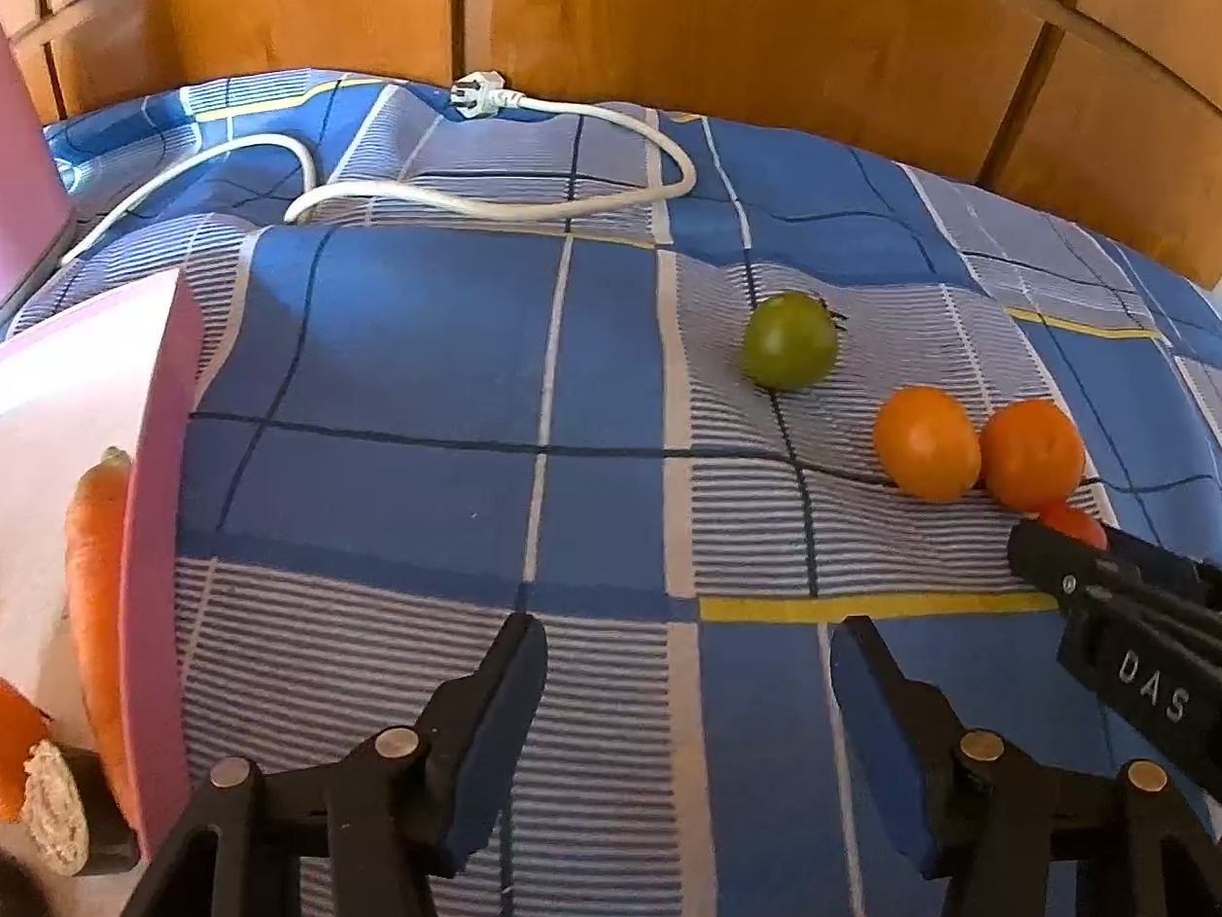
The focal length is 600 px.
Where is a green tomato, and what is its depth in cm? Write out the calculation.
Position in the image: (791, 335)
Edge pixels: (790, 292), (790, 390)
Size in pixels = 390 - 292 = 98 px
True size: about 3.3 cm
Depth = focal length * true size / size in pixels = 600 * 3.3 / 98 = 20.2 cm
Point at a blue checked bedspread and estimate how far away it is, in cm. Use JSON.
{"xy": [446, 424], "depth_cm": 17.2}
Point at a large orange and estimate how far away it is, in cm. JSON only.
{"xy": [926, 441], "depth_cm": 17.3}
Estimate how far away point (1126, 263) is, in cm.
35.9
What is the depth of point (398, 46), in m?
0.275
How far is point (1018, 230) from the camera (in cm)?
33.2
